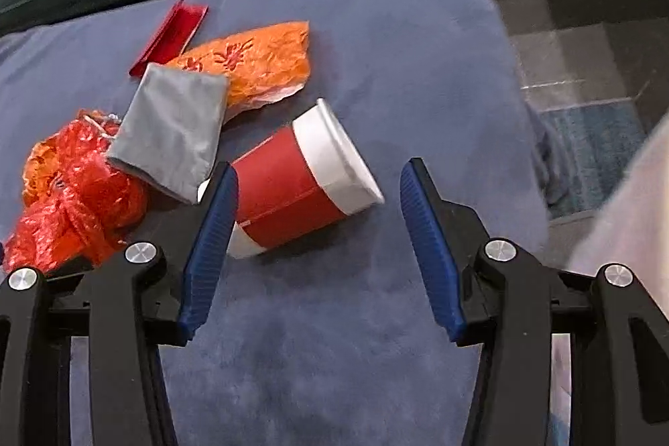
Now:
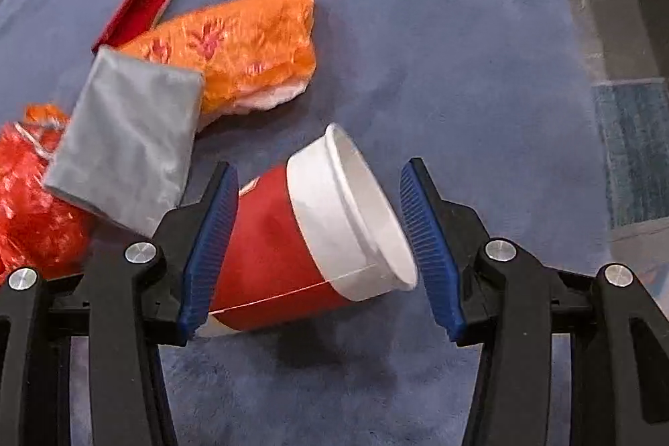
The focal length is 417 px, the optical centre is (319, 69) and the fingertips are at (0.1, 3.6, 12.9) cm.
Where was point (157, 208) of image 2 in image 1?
[191, 177]
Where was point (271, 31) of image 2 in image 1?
[277, 50]
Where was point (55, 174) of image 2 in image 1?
[116, 150]
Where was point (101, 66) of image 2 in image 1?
[149, 74]
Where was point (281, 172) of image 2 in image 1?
[288, 128]
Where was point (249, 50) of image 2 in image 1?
[262, 63]
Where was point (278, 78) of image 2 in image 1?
[283, 80]
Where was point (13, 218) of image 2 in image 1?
[77, 187]
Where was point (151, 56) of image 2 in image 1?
[187, 68]
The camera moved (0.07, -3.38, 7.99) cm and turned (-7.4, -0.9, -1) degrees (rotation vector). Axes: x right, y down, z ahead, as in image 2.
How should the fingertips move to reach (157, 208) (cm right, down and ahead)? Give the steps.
In image 1: (191, 177)
Lens distortion: significant, but it mostly cancels in the depth
Corrected for the turn = (191, 177) rotated by (7.4, 0.9, 1) degrees = (200, 119)
Shift in y = 119 - 208 = -89 px
Pixels from centre = 119 - 69 = 50 px
Depth = (focal length × move down - pixels from centre × move ahead) / shift = (417 × (-3.38) - 50 × 7.99) / (-89) = (-1409.46 - 399.5) / (-89) = -1808.96 / (-89) = 20.3 cm
Right of the camera ≈ -8.7 cm
Down from the camera ≈ 7.5 cm
From the fingertips = (right, down, depth) - fingertips = (-8.7, 7.5, 20.3) - (0.1, 3.6, 12.9) = (-8.8, 3.9, 7.4) cm
Is that point where the fingertips would close? no
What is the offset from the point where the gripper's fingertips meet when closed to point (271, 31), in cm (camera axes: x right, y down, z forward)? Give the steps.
In image 1: (277, 50)
Lens distortion: small
Corrected for the turn = (277, 50) rotated by (7.4, 0.9, 1) degrees = (284, -5)
Shift in y = -5 - 31 = -36 px
Pixels from centre = -5 - 69 = -74 px
Depth = (focal length × move down - pixels from centre × move ahead) / shift = (417 × (-3.38) - (-74) × 7.99) / (-36) = (-1409.46 - (-591.26)) / (-36) = -818.2 / (-36) = 22.7 cm
Right of the camera = (x - centre x) × depth / focal length = (271 - 319) × 22.7 / 417 = -2.6 cm
Down from the camera = (y - centre y) × depth / focal length = (31 - 69) × 22.7 / 417 = -2.1 cm
From the fingertips = (right, down, depth) - fingertips = (-2.6, -2.1, 22.7) - (0.1, 3.6, 12.9) = (-2.7, -5.7, 9.8) cm
Is that point where the fingertips would close? no
